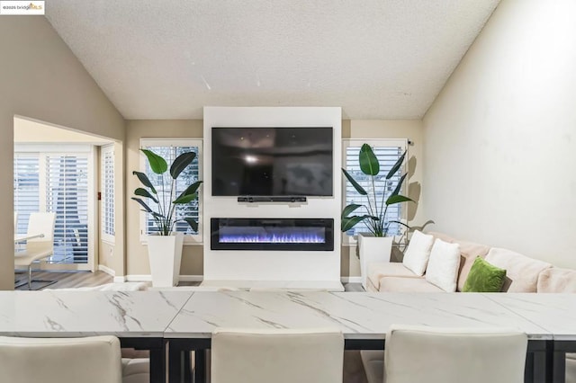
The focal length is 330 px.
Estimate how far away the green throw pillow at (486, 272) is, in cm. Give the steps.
Edge pixels: (464, 282), (505, 282)
True span: about 31.7 cm
Span in pixels = 505 - 464 = 41 px
Depth = focal length * true span / span in pixels = 330 * 31.7 / 41 = 255.1 cm
